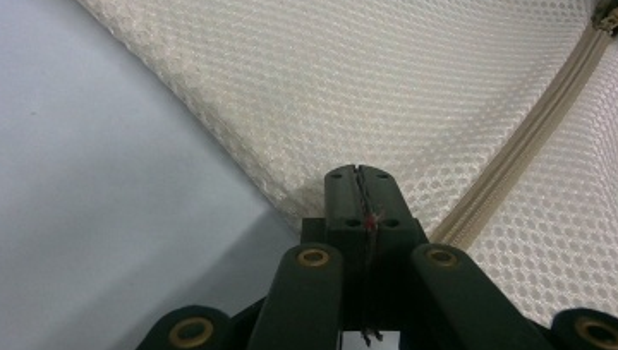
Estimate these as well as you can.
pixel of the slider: (606, 16)
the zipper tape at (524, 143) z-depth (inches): 5.2
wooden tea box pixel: Not in frame
